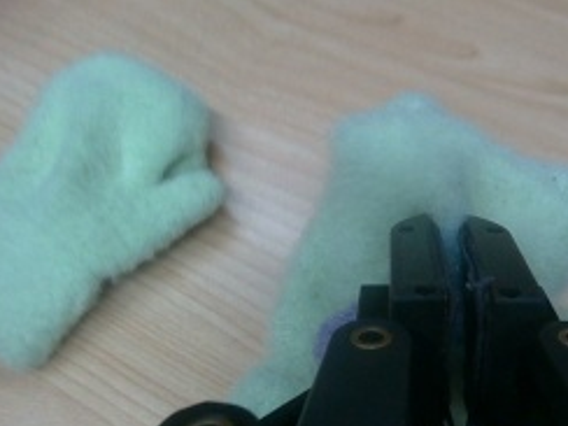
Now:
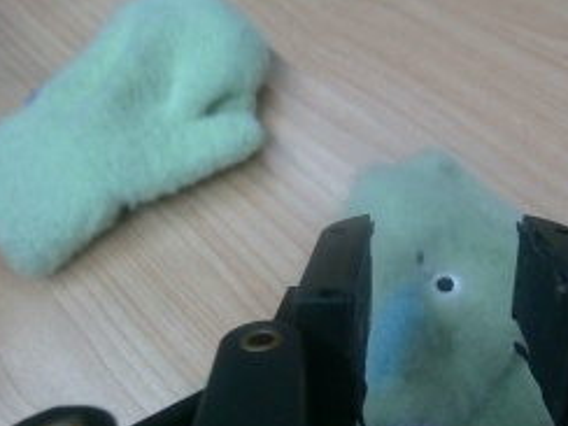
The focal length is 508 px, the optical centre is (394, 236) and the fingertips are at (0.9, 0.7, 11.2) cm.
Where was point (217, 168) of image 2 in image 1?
[188, 227]
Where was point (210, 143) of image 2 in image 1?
[177, 205]
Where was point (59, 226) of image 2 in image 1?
[46, 315]
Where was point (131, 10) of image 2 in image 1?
[59, 90]
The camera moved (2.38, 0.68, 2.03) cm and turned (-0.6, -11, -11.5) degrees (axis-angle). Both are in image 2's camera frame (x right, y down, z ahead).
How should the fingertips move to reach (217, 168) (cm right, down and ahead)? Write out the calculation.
Same point in image 1: (188, 227)
Lens distortion: small
Corrected for the turn = (188, 227) rotated by (0.6, 11, 11.5) degrees = (300, 193)
Parallax in x = 300 - 217 = 83 px
Pixels from centre = 300 - 394 = -94 px
Depth = (focal length * move right - pixels from centre * move ahead) / parallax = (508 * 2.38 - (-94) * 2.03) / 83 = (1209.04 - (-190.82)) / 83 = 1399.86 / 83 = 16.9 cm
Right of the camera = (x - centre x) * depth / focal length = (217 - 394) * 16.9 / 508 = -5.9 cm
Down from the camera = (y - centre y) * depth / focal length = (168 - 236) * 16.9 / 508 = -2.3 cm
Offset = (right, down, depth) - fingertips = (-5.9, -2.3, 16.9) - (0.9, 0.7, 11.2) = (-6.8, -3.0, 5.7) cm
Between the fingers? no
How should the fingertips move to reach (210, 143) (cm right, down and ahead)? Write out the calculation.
Same point in image 1: (177, 205)
Lens distortion: small
Corrected for the turn = (177, 205) rotated by (0.6, 11, 11.5) degrees = (294, 171)
Parallax in x = 294 - 210 = 84 px
Pixels from centre = 294 - 394 = -100 px
Depth = (focal length * move right - pixels from centre * move ahead) / parallax = (508 * 2.38 - (-100) * 2.03) / 84 = (1209.04 - (-203)) / 84 = 1412.04 / 84 = 16.8 cm
Right of the camera = (x - centre x) * depth / focal length = (210 - 394) * 16.8 / 508 = -6.1 cm
Down from the camera = (y - centre y) * depth / focal length = (143 - 236) * 16.8 / 508 = -3.1 cm
Offset = (right, down, depth) - fingertips = (-6.1, -3.1, 16.8) - (0.9, 0.7, 11.2) = (-7.0, -3.8, 5.6) cm
Between the fingers? no
